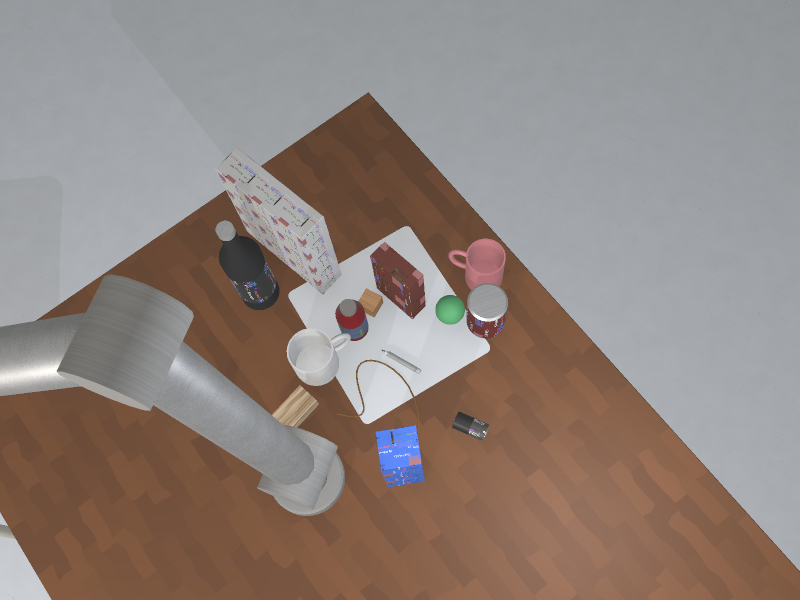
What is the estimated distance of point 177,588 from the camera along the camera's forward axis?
1.58 m

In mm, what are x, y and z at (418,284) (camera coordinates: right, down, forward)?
(33, -28, 1597)

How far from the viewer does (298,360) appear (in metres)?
1.71

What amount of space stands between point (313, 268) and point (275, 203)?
0.16 meters

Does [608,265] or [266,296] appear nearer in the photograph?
[266,296]

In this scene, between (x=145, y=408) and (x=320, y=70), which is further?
(x=320, y=70)

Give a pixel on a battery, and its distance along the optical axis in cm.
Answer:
[470,426], 161.8 cm

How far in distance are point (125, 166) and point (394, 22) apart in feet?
3.28

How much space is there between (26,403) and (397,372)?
0.71 metres

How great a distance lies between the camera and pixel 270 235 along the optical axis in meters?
1.67

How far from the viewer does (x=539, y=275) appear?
263.7 centimetres

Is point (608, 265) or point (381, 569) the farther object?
point (608, 265)

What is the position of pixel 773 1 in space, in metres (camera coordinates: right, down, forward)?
(1.223, -0.977, 2.921)

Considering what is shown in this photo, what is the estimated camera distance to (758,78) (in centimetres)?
282.6

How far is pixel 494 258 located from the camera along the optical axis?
68.16 inches

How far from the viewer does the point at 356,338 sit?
1705mm

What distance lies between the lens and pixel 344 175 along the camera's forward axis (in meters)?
1.84

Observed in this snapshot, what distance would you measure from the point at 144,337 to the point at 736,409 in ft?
6.50
